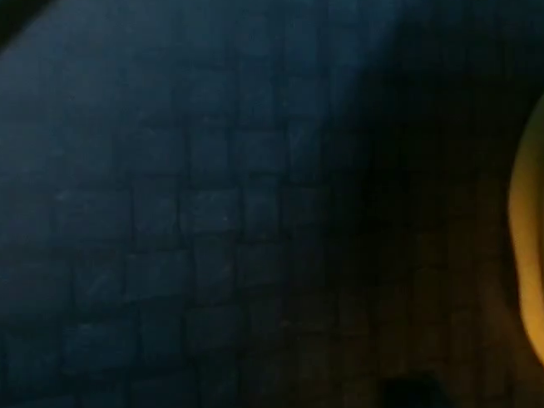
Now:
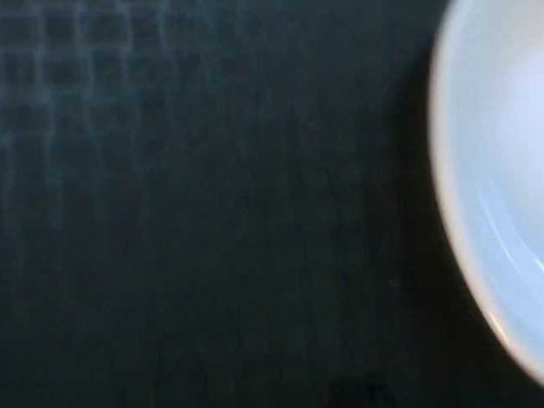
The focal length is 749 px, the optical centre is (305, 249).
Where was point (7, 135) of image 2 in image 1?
out of view
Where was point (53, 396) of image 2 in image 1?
out of view
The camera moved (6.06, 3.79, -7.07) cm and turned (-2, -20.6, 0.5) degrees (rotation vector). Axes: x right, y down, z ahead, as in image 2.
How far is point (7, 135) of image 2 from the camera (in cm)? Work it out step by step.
Match in image 1: out of view, so can't triangulate
Estimated depth ≈ 18.2 cm
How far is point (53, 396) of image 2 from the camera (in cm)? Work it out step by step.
Match in image 1: out of view, so can't triangulate
Estimated depth ≈ 18.5 cm
